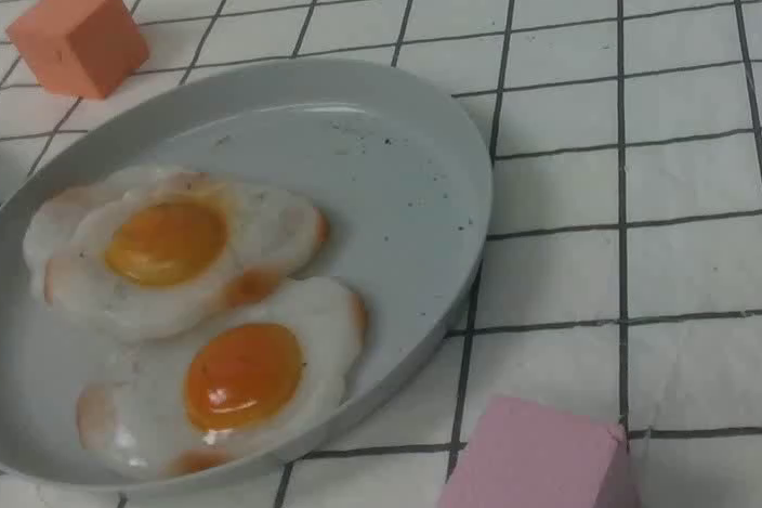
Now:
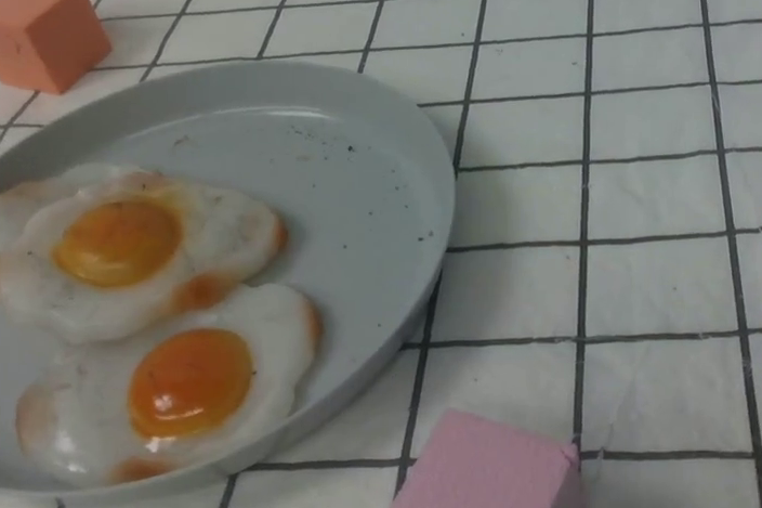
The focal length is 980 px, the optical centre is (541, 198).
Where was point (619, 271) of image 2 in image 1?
[659, 252]
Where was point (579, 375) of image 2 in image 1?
[623, 356]
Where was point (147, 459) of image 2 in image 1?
[205, 452]
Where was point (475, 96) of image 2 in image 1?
[509, 85]
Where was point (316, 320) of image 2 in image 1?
[362, 311]
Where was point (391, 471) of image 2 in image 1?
[442, 456]
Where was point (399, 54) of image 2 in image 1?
[432, 46]
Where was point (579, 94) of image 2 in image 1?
[612, 78]
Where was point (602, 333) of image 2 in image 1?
[644, 314]
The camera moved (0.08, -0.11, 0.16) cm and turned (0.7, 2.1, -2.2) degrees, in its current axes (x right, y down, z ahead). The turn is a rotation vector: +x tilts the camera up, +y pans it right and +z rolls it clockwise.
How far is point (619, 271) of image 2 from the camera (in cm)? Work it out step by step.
Match in image 1: (659, 252)
Lens distortion: small
With the camera's turn undone = (659, 252) rotated by (-0.7, -2.1, 2.2) degrees = (620, 268)
Shift in y = 268 - 271 = -3 px, too small to triangulate
Estimated depth ≈ 30.8 cm
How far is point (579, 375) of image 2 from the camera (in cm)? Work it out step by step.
Match in image 1: (623, 356)
Lens distortion: small
With the camera's turn undone = (623, 356) rotated by (-0.7, -2.1, 2.2) degrees = (581, 370)
Shift in y = 370 - 375 = -5 px, too small to triangulate
Estimated depth ≈ 28.1 cm
